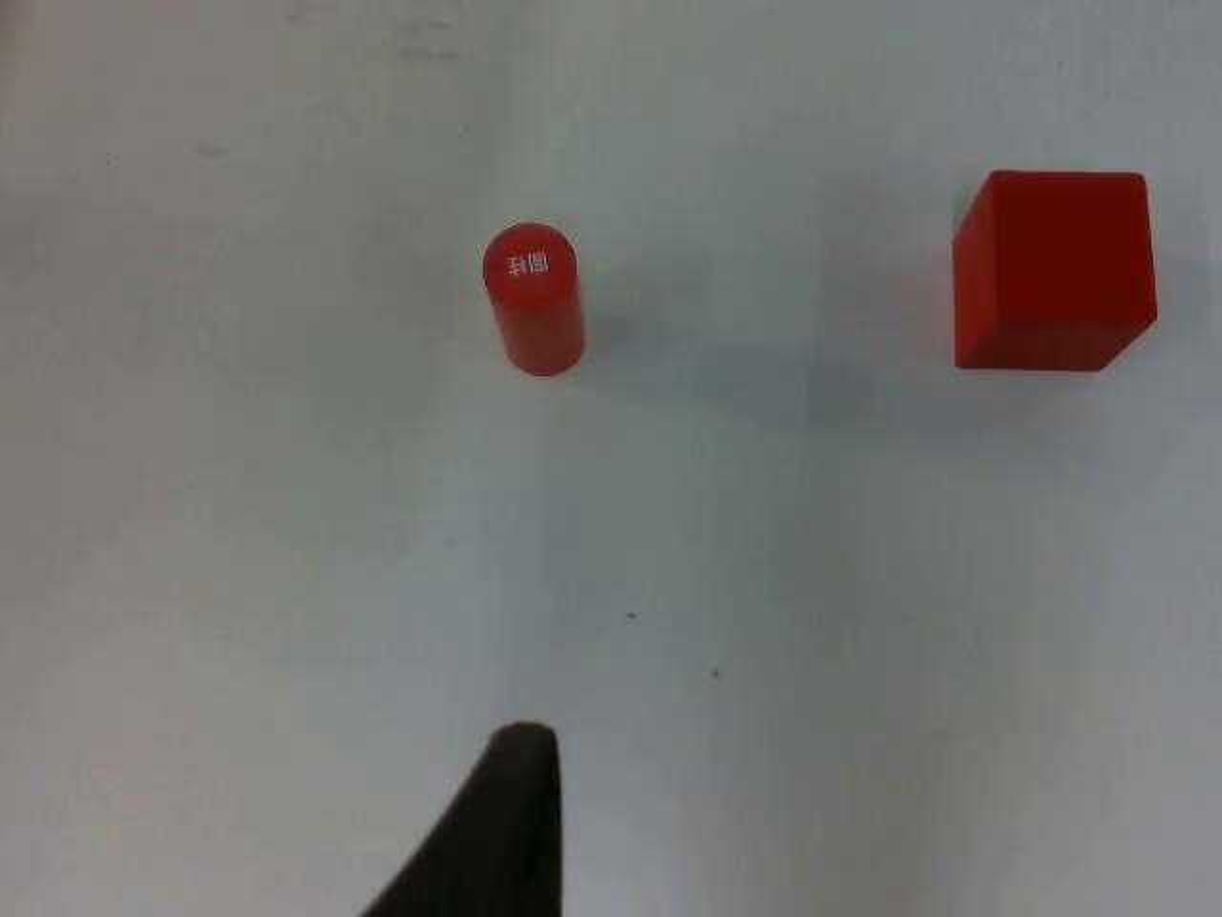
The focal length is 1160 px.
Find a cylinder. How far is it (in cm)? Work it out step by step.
Position in the image: (537, 300)
Edge pixels: (490, 305), (580, 294)
Apparent span = sqrt((580 - 490)^2 + (305 - 294)^2) = 91 px
True span ≈ 2.8 cm
Distance from the camera = focal length * true span / apparent span = 1160 * 2.8 / 91 = 35.7 cm
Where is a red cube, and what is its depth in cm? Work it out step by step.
Position in the image: (1056, 268)
Edge pixels: (951, 270), (1154, 270)
Apparent span = 1154 - 951 = 203 px
True span ≈ 6.6 cm
Distance from the camera = focal length * true span / apparent span = 1160 * 6.6 / 203 = 37.7 cm
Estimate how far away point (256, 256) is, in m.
0.430
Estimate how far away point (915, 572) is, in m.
0.389
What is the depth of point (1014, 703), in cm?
37.6
